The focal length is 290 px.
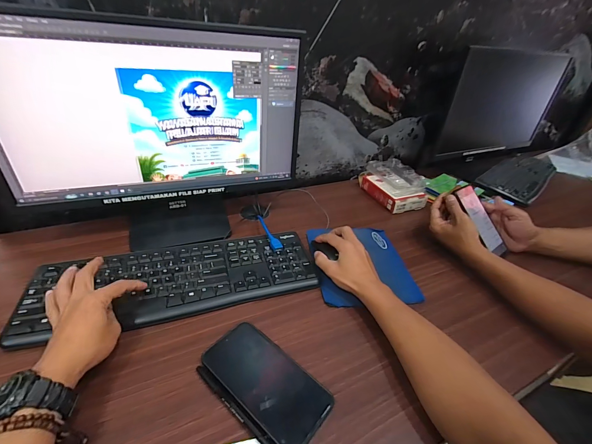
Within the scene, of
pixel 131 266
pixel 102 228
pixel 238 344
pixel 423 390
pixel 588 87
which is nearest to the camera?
pixel 423 390

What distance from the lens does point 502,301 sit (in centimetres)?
50.6

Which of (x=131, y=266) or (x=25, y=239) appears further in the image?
(x=25, y=239)

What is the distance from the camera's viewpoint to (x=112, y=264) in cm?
48.1

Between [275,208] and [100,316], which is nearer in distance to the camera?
[100,316]

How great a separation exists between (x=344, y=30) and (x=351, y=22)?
2.2 cm

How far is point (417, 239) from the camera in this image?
2.143 ft

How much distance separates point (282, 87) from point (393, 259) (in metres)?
0.39

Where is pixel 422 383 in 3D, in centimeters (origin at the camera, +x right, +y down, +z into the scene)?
(14.9, 19.0, 34.3)

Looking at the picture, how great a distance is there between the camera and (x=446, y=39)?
0.80 metres

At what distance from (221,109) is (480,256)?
53.9cm

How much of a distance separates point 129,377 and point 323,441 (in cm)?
24.1

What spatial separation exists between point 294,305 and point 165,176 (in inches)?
13.16

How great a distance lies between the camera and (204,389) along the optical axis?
1.157 feet

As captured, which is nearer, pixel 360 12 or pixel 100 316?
pixel 100 316

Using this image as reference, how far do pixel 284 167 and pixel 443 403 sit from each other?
0.48m

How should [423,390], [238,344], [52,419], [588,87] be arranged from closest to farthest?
[52,419] → [423,390] → [238,344] → [588,87]

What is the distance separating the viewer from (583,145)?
118.4cm

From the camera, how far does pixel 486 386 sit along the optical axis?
0.31 meters

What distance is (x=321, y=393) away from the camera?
34.7 cm

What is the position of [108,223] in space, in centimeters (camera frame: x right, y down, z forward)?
(-40.9, 0.3, 63.9)

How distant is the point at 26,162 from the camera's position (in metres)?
0.46

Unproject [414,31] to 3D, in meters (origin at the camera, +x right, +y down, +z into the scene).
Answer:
(0.301, -0.482, 0.741)
